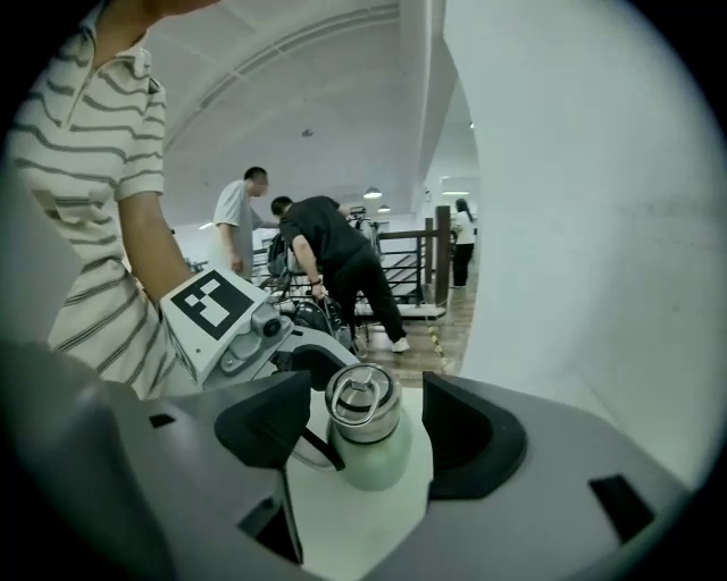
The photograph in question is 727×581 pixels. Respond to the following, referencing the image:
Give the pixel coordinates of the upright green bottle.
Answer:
(377, 463)

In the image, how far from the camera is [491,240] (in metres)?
0.549

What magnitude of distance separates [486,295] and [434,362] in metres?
0.901

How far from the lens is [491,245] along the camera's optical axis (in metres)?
0.553

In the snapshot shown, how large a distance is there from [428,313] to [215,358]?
1.986 m

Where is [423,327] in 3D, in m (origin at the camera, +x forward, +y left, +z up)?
(1.772, -0.632, -0.406)

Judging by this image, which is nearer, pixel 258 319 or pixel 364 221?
pixel 258 319

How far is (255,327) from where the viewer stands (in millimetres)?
127

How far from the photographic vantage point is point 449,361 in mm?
1274

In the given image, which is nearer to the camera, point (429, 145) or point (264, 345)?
point (264, 345)

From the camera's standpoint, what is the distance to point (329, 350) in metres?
0.165

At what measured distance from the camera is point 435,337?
1579 mm

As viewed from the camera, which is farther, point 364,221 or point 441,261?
point 441,261

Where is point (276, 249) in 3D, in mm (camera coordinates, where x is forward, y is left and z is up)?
(1408, 779, 362)

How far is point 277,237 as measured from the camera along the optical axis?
1.410 meters

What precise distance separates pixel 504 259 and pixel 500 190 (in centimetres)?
23.3

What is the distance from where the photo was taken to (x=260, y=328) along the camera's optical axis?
5.02 inches
